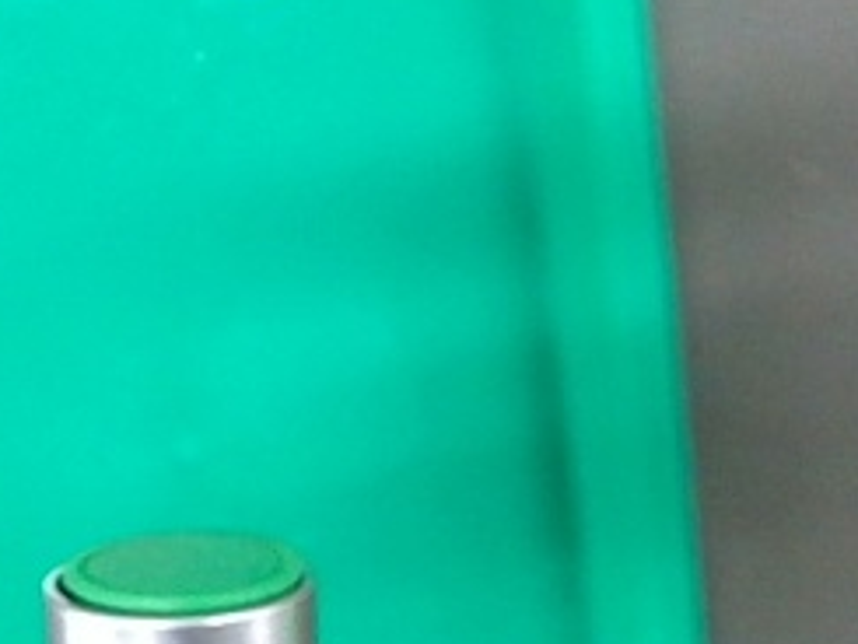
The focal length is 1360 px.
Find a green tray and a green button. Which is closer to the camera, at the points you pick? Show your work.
Green tray: pixel (61, 169), depth ~ 35.6 cm
Green button: pixel (162, 572), depth ~ 13.4 cm
Depths: 13.4 < 35.6
Answer: green button
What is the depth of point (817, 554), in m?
0.40
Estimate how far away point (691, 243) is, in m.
0.37
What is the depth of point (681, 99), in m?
0.35
